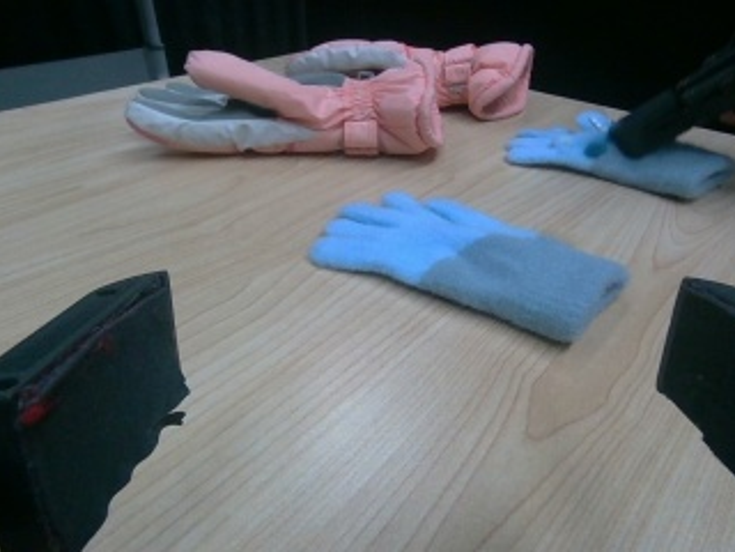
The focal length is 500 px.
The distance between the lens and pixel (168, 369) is 9 cm.
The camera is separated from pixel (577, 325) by 18 cm.
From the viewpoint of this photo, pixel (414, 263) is 22 cm away.
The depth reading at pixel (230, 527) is 13 cm.
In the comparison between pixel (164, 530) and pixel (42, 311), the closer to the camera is pixel (164, 530).
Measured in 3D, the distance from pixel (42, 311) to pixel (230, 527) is 13 cm.
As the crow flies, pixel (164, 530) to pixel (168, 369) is 7 cm.
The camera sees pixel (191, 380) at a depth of 17 cm.
